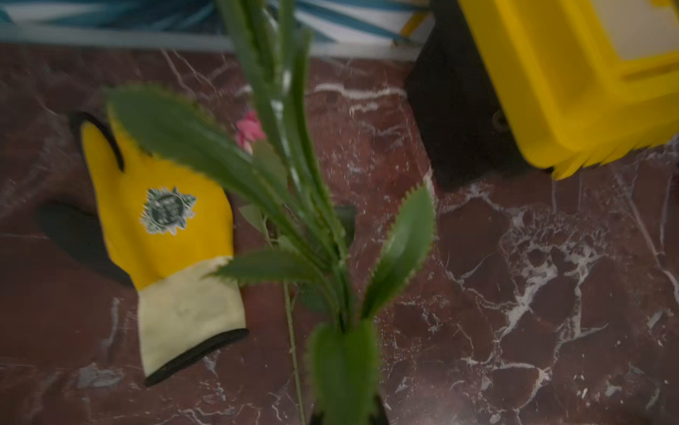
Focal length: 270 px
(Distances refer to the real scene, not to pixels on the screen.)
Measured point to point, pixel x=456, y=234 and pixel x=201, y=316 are 27 centimetres apart.
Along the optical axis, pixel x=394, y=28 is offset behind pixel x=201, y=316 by 10 centimetres.
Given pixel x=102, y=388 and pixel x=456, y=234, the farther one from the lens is pixel x=456, y=234.
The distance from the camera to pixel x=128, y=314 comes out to 24 centimetres.
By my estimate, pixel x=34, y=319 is 23 centimetres from the camera.
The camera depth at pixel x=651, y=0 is 16 centimetres.
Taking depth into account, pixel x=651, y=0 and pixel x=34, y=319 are 50 centimetres apart.
